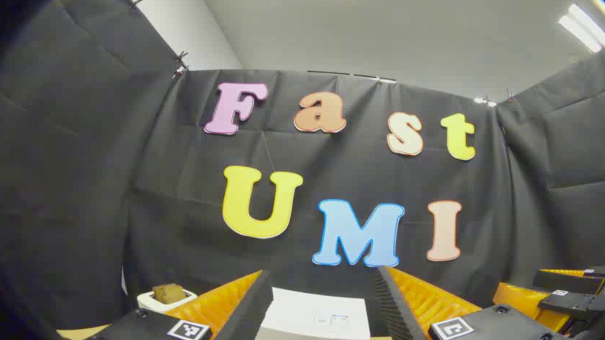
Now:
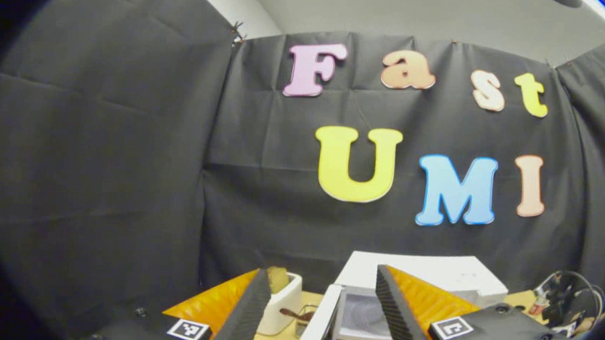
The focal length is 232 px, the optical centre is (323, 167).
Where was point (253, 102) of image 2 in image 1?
[178, 135]
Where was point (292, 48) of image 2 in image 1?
[220, 85]
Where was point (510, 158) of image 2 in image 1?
[421, 203]
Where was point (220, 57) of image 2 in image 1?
[159, 88]
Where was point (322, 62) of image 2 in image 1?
[243, 101]
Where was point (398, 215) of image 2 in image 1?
[297, 253]
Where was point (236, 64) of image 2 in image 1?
[171, 96]
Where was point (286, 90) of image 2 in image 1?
[207, 127]
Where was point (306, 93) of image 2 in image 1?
[223, 131]
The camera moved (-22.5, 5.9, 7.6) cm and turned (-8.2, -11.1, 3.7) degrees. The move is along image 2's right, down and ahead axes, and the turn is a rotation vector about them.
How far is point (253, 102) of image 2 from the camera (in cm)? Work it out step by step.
In image 1: (178, 135)
Lens distortion: too large to triangulate
Estimated depth ~ 105.8 cm
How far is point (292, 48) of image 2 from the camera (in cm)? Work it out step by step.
In image 1: (220, 85)
Lens distortion: too large to triangulate
Estimated depth ~ 111.7 cm
